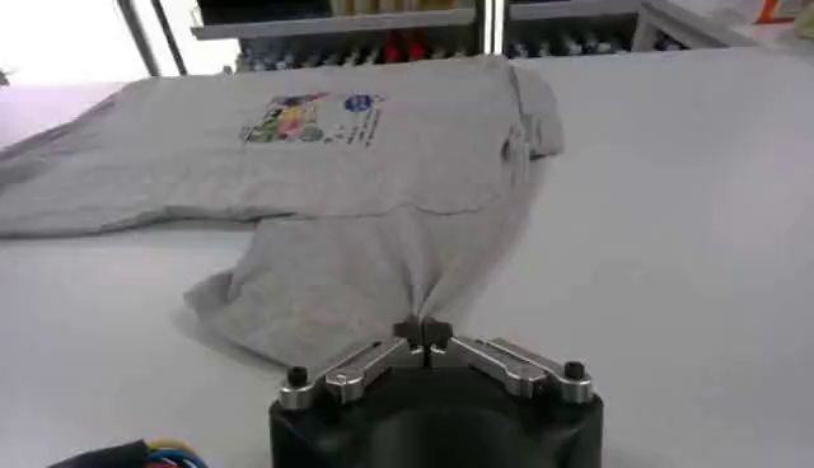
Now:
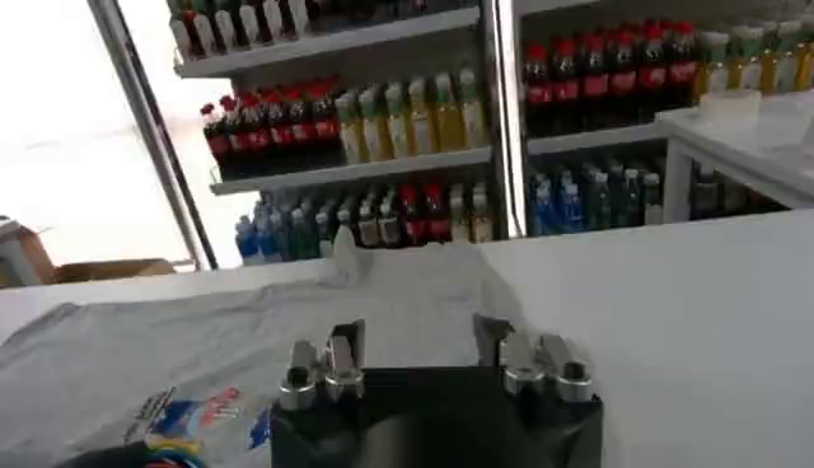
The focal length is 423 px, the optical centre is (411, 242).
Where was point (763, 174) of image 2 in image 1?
[702, 34]
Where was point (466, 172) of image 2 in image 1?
[448, 37]
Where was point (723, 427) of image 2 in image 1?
[592, 151]
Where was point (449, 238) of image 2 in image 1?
hidden
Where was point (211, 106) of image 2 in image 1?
out of view
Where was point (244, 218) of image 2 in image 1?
[227, 68]
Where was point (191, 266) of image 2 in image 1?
hidden
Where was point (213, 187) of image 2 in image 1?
[193, 30]
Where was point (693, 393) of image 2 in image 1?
[581, 138]
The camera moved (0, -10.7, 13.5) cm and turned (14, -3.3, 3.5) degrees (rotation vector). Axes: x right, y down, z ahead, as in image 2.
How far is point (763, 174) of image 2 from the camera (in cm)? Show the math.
In image 1: (702, 34)
Lens distortion: small
With the camera's turn undone = (702, 34) rotated by (-14, 3.3, -3.5) degrees = (701, 129)
Parallax in x = 701 - 763 = -62 px
Pixels from centre = 701 - 411 = 290 px
Depth = (focal length * move right - pixels from centre * move ahead) / parallax = (423 * 0 - 290 * 13.5) / (-62) = (0 - 3915) / (-62) = -3915 / (-62) = 63.1 cm
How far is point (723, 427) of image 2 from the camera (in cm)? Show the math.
In image 1: (592, 151)
Lens distortion: small
With the camera's turn undone = (592, 151) rotated by (-14, 3.3, -3.5) degrees = (614, 243)
Parallax in y = 243 - 427 = -184 px
Pixels from centre = 243 - 242 = 1 px
Depth = (focal length * move down - pixels from centre * move ahead) / parallax = (423 * (-10.7) - 1 * 13.5) / (-184) = (-4526.1 - 13.5) / (-184) = -4539.6 / (-184) = 24.7 cm
